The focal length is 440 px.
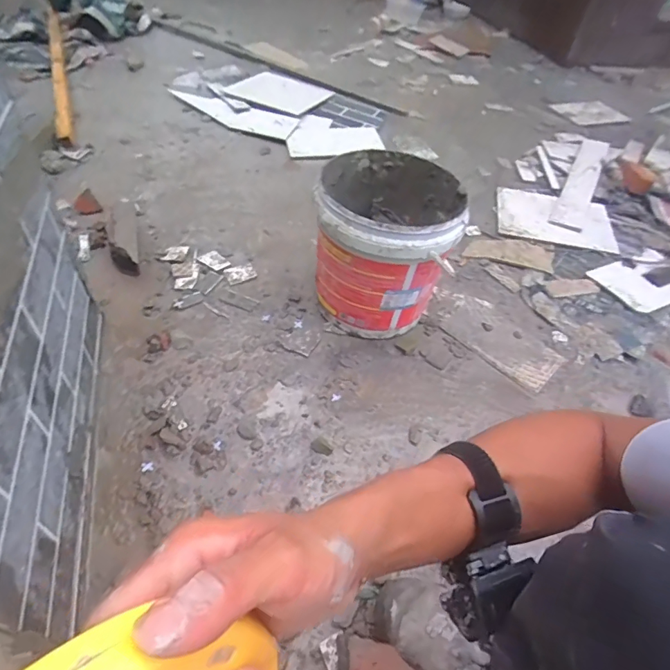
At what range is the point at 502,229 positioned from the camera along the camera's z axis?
109.1 centimetres

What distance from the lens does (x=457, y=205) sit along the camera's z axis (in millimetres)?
757

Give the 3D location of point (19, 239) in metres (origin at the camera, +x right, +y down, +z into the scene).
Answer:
(-0.368, -0.111, 0.515)

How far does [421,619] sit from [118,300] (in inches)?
29.65

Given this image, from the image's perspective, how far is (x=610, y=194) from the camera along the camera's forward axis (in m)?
1.146

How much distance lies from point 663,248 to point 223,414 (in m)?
1.099

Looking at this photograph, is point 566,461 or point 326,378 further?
point 326,378

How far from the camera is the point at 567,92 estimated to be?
4.632 ft

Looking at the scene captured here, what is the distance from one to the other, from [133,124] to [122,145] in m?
0.116

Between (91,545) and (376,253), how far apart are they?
1.869 ft

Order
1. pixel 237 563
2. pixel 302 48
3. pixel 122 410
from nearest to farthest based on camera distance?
1. pixel 237 563
2. pixel 122 410
3. pixel 302 48

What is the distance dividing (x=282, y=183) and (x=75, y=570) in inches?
37.04

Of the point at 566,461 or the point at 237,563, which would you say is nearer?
the point at 237,563

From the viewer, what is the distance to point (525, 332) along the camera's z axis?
0.899 meters

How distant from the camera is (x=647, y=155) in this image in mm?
1302

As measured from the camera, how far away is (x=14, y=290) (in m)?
0.481

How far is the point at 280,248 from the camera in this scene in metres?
1.006

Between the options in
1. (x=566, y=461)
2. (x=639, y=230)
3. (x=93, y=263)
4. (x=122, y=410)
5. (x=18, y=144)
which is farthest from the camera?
(x=639, y=230)

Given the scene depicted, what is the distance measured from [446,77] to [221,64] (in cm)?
75.7

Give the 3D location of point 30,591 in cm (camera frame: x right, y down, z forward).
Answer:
(-29.1, 24.5, 42.1)

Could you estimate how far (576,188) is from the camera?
3.858 feet

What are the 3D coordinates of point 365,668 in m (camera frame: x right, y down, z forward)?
(0.033, 0.361, 0.478)
